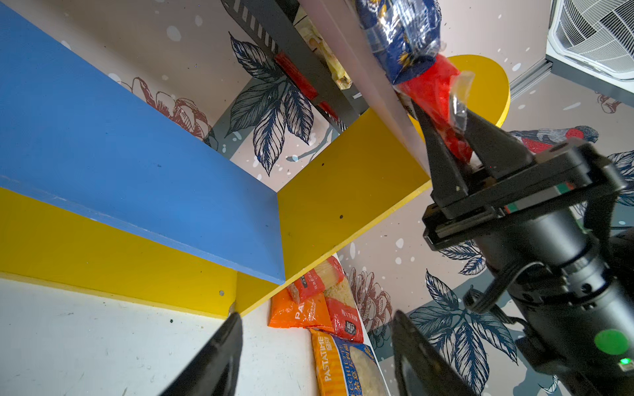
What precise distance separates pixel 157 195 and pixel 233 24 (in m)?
0.35

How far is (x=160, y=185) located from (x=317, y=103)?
0.29 m

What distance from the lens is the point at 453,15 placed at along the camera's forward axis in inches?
22.06

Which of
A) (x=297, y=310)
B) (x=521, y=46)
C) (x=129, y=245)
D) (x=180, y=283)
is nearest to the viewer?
(x=129, y=245)

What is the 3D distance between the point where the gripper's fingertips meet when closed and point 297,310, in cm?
45.8

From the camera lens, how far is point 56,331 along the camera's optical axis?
0.795 ft

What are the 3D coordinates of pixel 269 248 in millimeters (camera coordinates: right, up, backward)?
(-76, -86, -370)

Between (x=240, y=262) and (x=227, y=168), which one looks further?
(x=227, y=168)

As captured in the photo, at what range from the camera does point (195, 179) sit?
0.33m

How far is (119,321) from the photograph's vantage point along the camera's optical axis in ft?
0.94

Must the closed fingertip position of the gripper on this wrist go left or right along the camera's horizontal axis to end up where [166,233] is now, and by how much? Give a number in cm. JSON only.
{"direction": "left", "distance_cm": 16.5}

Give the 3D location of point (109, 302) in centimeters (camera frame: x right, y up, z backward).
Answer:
(-26.8, -13.3, -28.9)

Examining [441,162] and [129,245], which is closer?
[441,162]

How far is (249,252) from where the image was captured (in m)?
0.33

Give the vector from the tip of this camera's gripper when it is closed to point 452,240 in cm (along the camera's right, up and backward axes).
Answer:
(9.9, 1.9, -6.6)

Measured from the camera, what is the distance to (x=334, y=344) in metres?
0.52

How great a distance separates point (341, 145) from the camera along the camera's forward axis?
426 mm

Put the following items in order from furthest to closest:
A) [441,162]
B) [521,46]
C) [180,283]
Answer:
[521,46]
[180,283]
[441,162]

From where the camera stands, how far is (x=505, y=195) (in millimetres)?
133

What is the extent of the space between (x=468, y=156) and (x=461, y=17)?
0.63 metres

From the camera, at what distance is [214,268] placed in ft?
1.38

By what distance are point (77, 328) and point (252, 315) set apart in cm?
25.2

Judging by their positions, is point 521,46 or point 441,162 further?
point 521,46

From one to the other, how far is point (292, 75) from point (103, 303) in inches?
15.79

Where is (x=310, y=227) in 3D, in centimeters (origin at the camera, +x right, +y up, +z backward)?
(-0.9, -5.4, -37.5)

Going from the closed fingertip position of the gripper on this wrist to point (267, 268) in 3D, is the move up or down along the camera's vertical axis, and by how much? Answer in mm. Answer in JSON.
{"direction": "down", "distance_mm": 56}

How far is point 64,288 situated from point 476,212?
43.0cm
